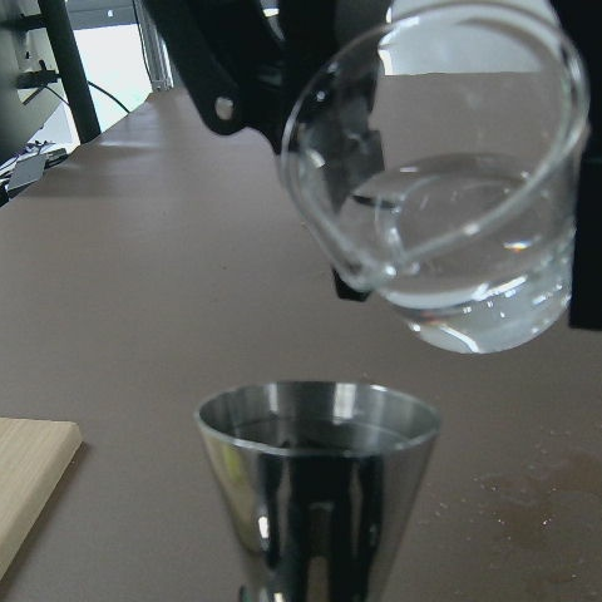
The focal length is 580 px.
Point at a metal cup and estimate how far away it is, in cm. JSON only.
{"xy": [319, 463], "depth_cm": 9.4}
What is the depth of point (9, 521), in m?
0.31
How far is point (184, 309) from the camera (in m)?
0.50
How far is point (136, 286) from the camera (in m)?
0.54
